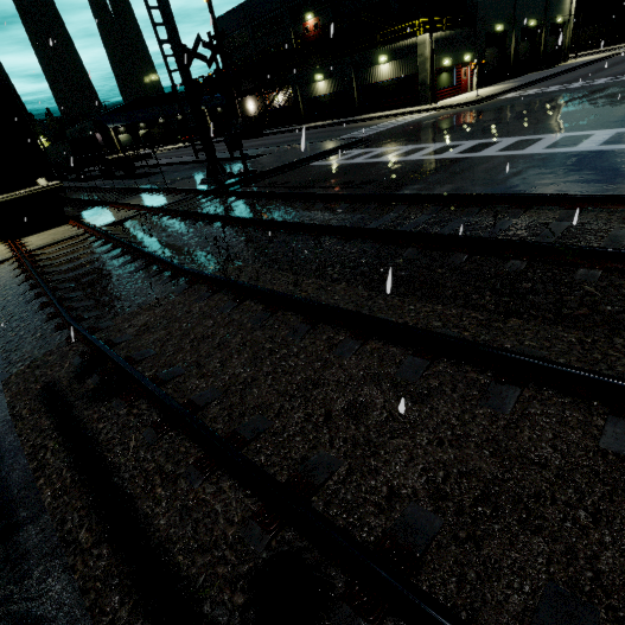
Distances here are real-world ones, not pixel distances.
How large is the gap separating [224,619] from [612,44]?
105 metres

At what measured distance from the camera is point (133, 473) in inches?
128

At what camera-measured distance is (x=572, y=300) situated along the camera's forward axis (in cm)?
414

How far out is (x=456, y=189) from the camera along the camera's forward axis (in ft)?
31.1

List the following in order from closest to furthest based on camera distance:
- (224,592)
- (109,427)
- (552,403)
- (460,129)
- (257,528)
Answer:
1. (224,592)
2. (257,528)
3. (552,403)
4. (109,427)
5. (460,129)

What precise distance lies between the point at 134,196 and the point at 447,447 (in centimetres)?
1949

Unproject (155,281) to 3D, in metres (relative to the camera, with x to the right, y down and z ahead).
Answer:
(-3.11, -0.60, 7.61)

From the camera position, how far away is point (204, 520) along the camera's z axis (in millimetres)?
2668

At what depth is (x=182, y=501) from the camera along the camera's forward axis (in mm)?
2860

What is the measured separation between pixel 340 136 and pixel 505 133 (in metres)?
13.6

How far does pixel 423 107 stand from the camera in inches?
1226

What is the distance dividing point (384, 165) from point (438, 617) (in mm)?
14298

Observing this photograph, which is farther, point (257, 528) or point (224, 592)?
point (257, 528)

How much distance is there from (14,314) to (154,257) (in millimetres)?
2874

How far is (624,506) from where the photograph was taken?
2156mm

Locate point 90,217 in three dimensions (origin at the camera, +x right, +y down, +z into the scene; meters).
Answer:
(-8.84, -3.75, 15.41)

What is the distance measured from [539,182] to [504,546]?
879 centimetres

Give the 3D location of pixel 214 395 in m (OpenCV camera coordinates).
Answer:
(-1.02, 0.87, 3.93)

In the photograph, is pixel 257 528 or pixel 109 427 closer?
pixel 257 528

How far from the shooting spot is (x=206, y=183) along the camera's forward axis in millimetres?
16295

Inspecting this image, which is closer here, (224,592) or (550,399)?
(224,592)

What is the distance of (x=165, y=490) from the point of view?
9.82 ft

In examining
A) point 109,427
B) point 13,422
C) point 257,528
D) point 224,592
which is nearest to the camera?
point 224,592
